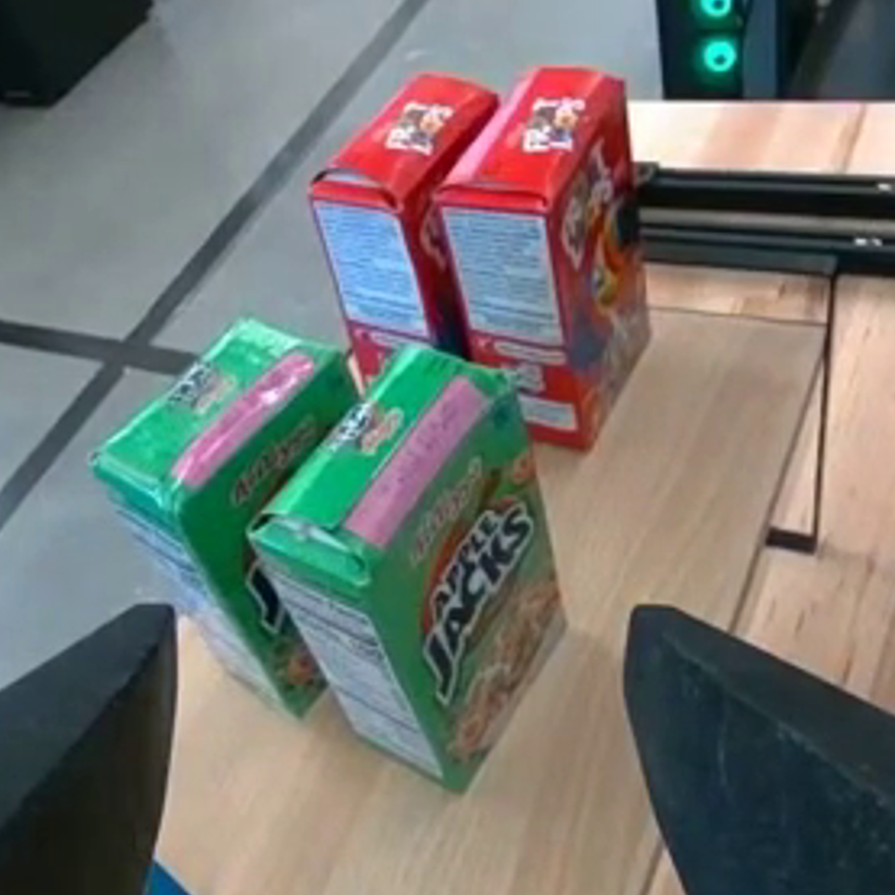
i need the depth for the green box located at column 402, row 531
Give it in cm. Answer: 25.7 cm
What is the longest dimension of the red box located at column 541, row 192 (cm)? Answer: 13.4 cm
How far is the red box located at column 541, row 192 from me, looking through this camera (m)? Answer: 0.329 m
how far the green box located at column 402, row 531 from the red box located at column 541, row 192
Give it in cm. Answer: 13.5 cm
